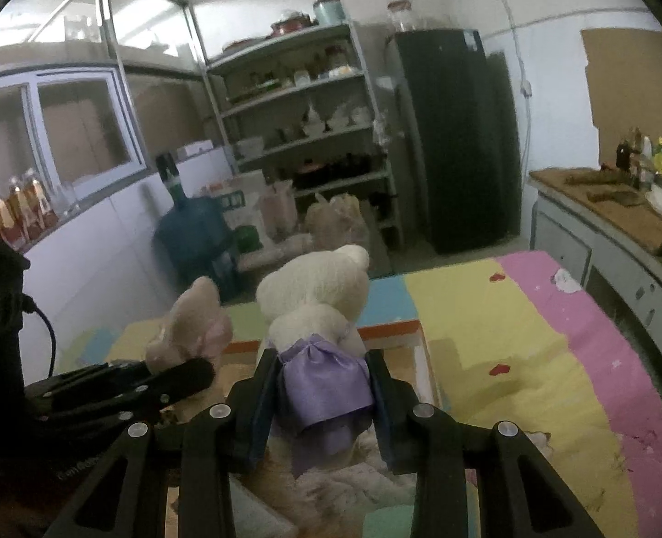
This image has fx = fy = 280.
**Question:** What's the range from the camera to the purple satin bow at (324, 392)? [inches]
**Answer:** 3.4 in

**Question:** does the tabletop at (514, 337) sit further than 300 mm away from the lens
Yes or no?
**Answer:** No

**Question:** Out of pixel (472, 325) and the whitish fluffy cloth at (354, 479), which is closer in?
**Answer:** The whitish fluffy cloth at (354, 479)

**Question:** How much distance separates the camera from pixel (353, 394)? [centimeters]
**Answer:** 8.8 cm

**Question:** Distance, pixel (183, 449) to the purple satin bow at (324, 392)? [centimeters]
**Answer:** 4.9 cm

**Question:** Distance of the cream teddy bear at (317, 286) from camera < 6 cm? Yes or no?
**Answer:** No

